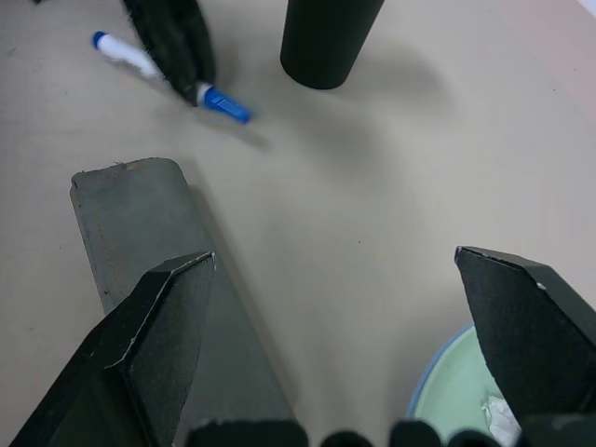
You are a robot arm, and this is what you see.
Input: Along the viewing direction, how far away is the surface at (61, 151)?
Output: About 20.9 cm
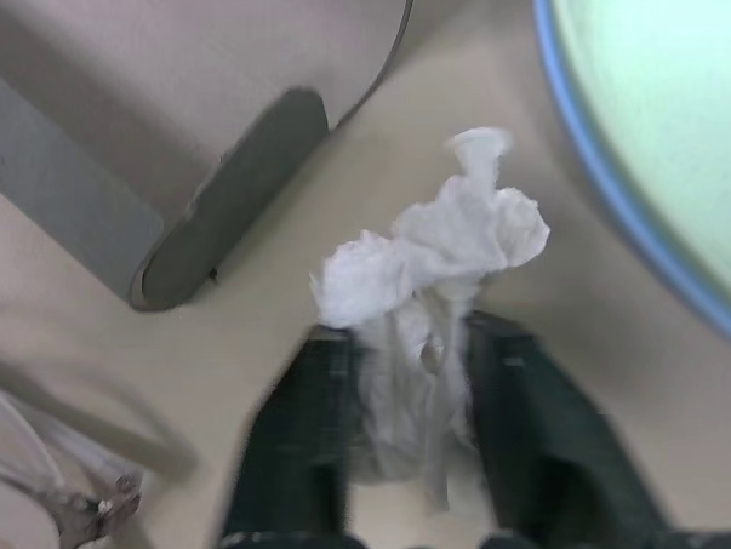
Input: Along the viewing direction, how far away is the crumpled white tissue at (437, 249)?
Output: About 8.9 cm
